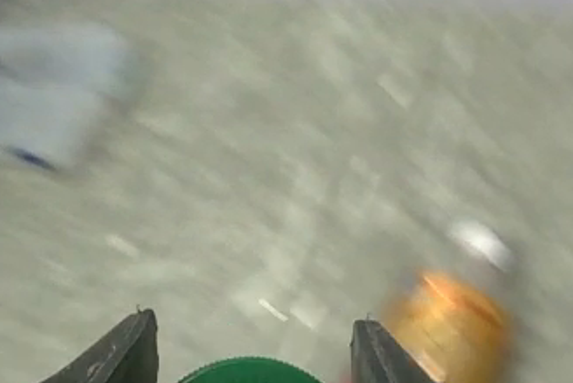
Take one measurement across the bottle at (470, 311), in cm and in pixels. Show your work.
Real size ≈ 7.0 cm
Endpoints: (422, 271), (513, 347)
Size in pixels = √((513 − 422)² + (347 − 271)²) = 119 px
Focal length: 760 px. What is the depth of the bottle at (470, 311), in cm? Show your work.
Depth = focal length × real size ÷ size in pixels = 760 × 7.0 ÷ 119 = 44.7 cm
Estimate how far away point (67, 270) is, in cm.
63.3
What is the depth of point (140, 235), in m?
0.622
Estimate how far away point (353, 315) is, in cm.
52.3
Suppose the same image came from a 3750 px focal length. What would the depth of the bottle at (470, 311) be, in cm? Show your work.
Depth = focal length × real size ÷ size in pixels = 3750 × 7.0 ÷ 119 = 220.6 cm
